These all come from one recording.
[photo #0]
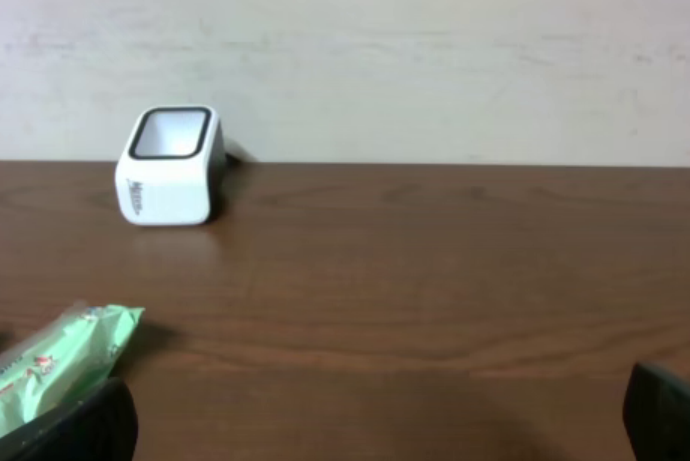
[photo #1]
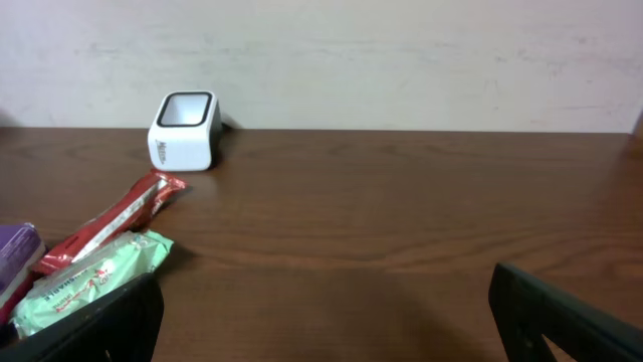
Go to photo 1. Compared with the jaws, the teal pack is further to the left in the image.
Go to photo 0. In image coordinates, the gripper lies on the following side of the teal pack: right.
